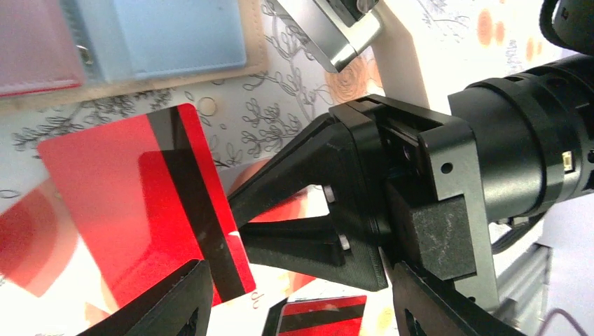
Does the right half of the photo contain more or less of the red credit card at [143, 241] than the left half?
less
Suppose the image is cut down the middle and the two halves trade places. Would the red credit card at [143, 241] then sit in the left-hand half?
no
When adding a border on one side to centre the card holder at [149, 38], which side is left without a border, left or right?
right
